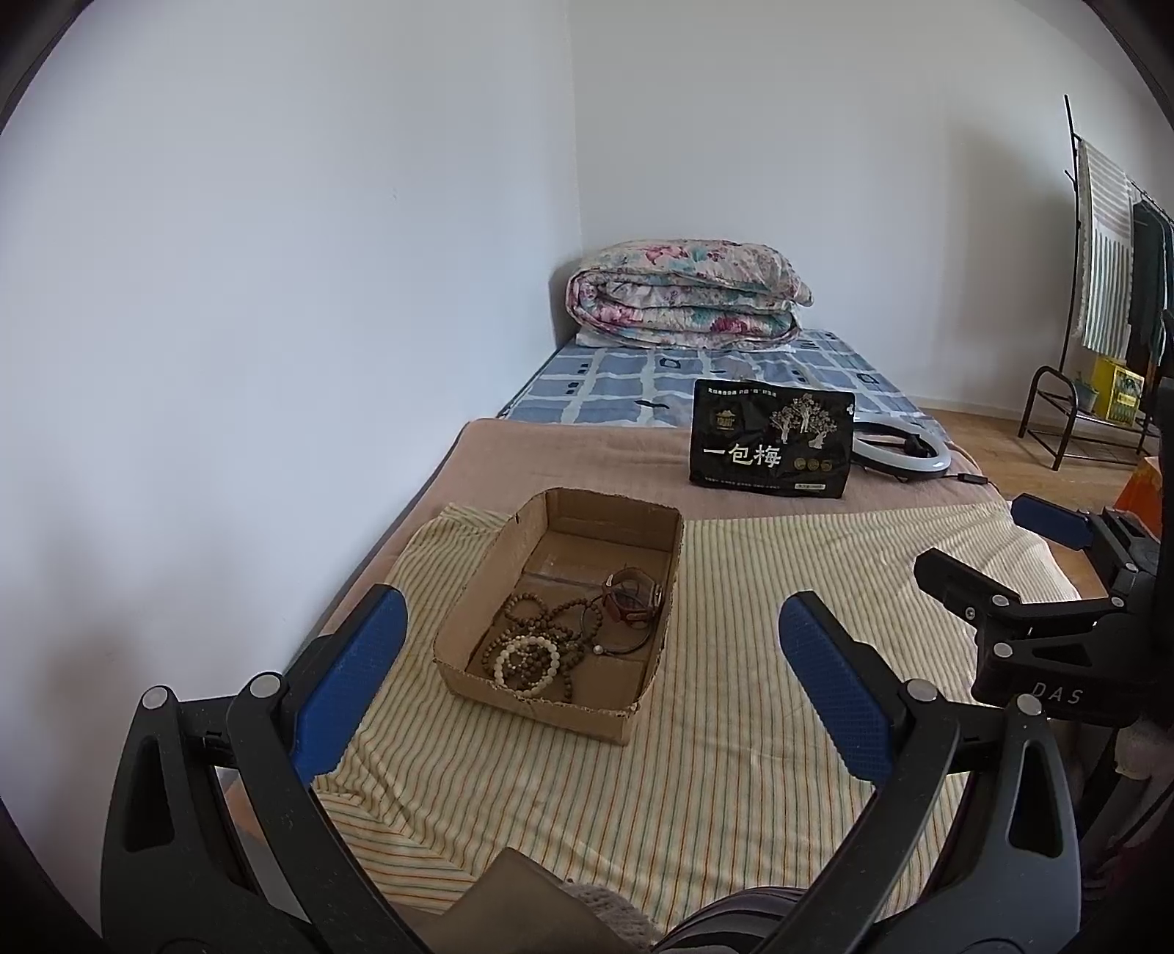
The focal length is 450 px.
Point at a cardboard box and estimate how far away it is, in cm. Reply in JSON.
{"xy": [564, 541], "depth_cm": 52.5}
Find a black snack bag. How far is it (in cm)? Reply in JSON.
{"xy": [764, 439], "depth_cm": 59.6}
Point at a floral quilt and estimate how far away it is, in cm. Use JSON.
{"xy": [687, 293], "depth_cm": 125.0}
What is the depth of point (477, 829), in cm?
24.1
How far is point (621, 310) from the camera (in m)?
1.283
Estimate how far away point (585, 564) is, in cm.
48.9
